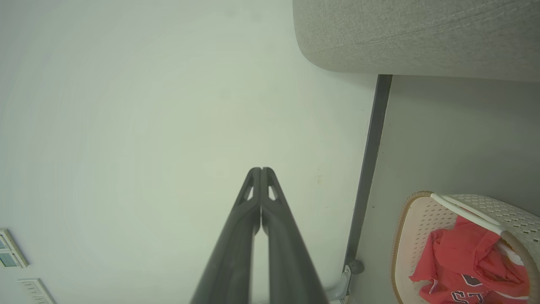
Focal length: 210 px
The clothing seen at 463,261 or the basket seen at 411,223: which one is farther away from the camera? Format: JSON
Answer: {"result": "basket"}
